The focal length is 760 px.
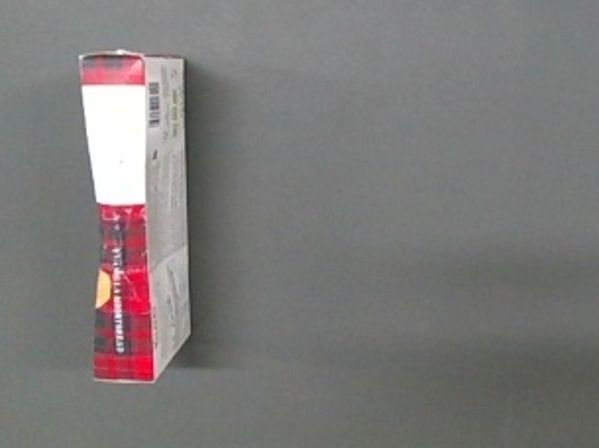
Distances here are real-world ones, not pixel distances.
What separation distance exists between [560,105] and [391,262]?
165 mm

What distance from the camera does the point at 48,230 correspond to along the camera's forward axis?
0.574 m

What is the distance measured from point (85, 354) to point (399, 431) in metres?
0.251

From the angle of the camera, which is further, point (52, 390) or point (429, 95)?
point (52, 390)

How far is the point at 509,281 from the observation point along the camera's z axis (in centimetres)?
55.1

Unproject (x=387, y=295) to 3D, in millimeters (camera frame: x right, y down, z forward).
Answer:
(66, 53, 562)

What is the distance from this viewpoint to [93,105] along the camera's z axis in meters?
0.457

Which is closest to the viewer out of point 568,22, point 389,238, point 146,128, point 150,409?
point 146,128

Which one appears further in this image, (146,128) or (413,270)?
(413,270)

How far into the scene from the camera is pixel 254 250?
565 mm

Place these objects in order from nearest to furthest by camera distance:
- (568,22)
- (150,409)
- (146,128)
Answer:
(146,128)
(568,22)
(150,409)

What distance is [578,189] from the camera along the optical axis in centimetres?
53.1

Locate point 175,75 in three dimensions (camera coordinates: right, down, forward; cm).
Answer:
(-8.1, -9.8, 51.2)

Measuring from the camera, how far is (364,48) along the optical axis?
0.526m

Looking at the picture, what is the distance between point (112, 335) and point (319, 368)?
0.164 m

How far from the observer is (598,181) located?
529 mm

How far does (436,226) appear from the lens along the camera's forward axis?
0.549m

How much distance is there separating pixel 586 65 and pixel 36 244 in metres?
0.416

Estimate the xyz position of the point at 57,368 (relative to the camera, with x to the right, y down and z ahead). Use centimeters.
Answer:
(-18.2, 11.0, 59.7)

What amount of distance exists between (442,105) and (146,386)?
0.307m

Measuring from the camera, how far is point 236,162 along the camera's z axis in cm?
55.2

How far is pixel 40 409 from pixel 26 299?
0.291ft
